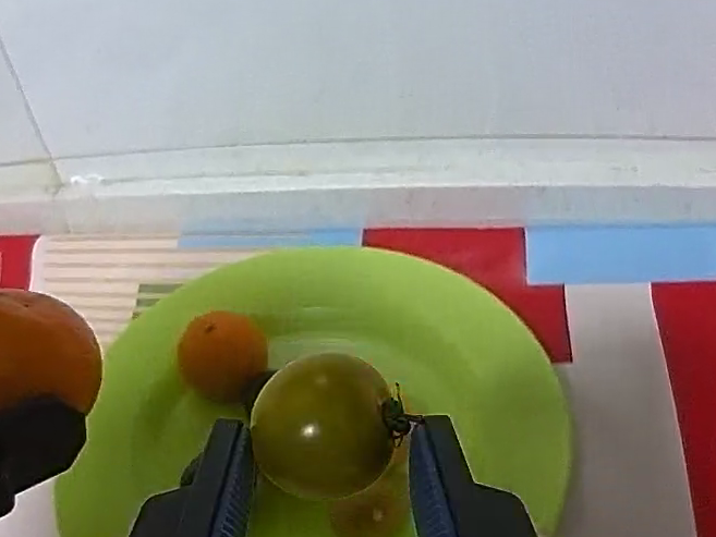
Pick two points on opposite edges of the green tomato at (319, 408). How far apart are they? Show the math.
True size ≈ 2.6 cm
Opposite edges: (315, 354), (327, 499)
Apparent size = √((327 - 315)² + (499 - 354)²) = 145 px
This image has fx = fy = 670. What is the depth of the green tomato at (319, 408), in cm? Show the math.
Depth = focal length · true size / apparent size = 670 · 2.6 / 145 = 12.0 cm
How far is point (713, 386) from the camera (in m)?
0.270
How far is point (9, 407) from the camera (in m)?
0.121
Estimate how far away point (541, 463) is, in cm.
24.3
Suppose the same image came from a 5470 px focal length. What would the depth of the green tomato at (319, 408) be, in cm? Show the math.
Depth = focal length · true size / apparent size = 5470 · 2.6 / 145 = 98.1 cm
